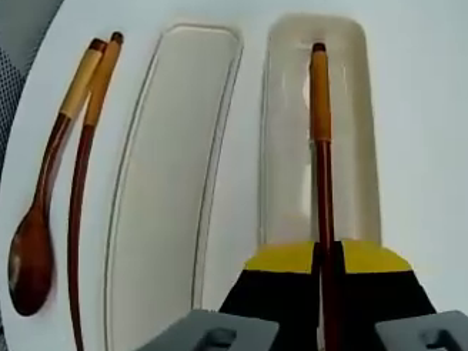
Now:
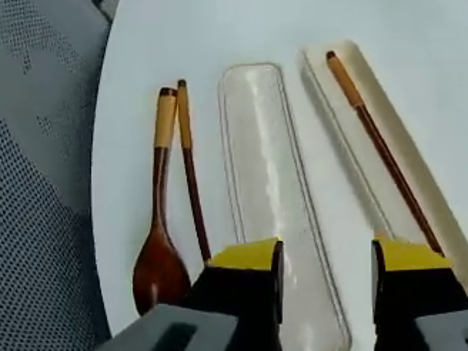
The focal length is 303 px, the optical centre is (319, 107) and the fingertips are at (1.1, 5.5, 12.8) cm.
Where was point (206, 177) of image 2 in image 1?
[96, 163]
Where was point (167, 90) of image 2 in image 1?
[99, 43]
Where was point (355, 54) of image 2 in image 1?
[355, 50]
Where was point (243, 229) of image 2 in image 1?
[118, 224]
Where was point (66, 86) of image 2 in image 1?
[21, 27]
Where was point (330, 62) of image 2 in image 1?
[314, 55]
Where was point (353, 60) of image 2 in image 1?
[347, 58]
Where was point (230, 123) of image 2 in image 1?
[149, 97]
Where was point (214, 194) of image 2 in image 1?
[99, 182]
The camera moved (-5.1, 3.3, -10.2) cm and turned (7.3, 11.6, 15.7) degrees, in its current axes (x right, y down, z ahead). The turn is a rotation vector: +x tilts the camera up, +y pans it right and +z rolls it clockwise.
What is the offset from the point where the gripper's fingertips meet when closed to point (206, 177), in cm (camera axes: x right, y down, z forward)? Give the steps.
In image 1: (96, 163)
Lens distortion: too large to triangulate
Depth by eye ≈ 20.2 cm
Right of the camera ≈ -8.2 cm
Down from the camera ≈ 5.0 cm
Offset = (right, down, depth) − fingertips = (-8.2, 5.0, 20.2) − (1.1, 5.5, 12.8) = (-9.3, -0.5, 7.4) cm
Between the fingers? no
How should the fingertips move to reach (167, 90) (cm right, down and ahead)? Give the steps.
In image 1: (99, 43)
Lens distortion: too large to triangulate
Depth by eye ≈ 22.7 cm
Right of the camera ≈ -12.6 cm
Down from the camera ≈ -1.4 cm
Offset = (right, down, depth) − fingertips = (-12.6, -1.4, 22.7) − (1.1, 5.5, 12.8) = (-13.7, -6.9, 9.9) cm
Between the fingers? no
